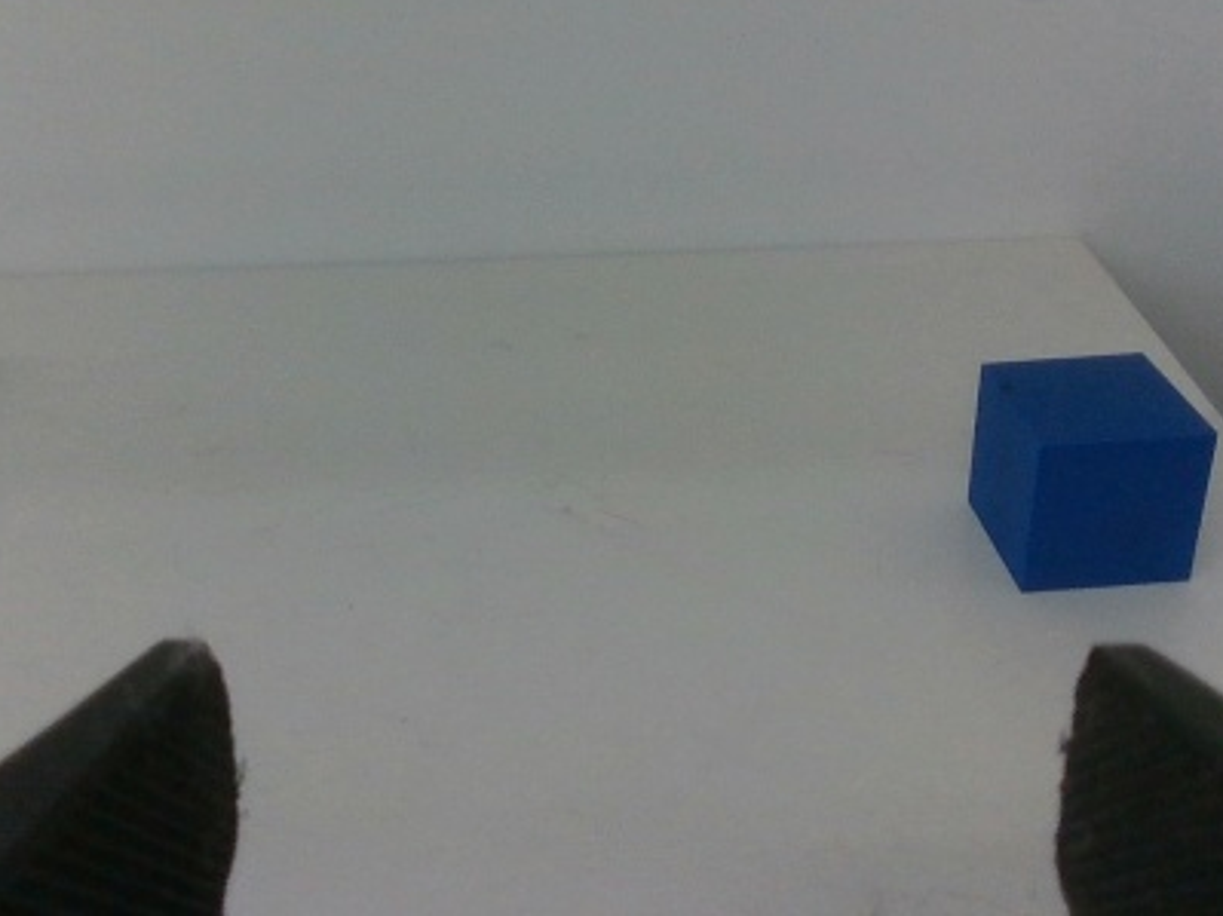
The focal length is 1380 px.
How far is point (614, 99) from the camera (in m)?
0.62
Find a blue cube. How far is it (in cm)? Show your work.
Pixel: (1092, 439)
Edges: (971, 479), (1210, 464)
Apparent span = √((1210 − 971)² + (479 − 464)²) = 239 px
Physical span ≈ 6.9 cm
Depth = focal length × physical span / apparent span = 1380 × 6.9 / 239 = 39.8 cm
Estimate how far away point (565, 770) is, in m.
0.35
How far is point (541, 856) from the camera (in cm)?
32.1
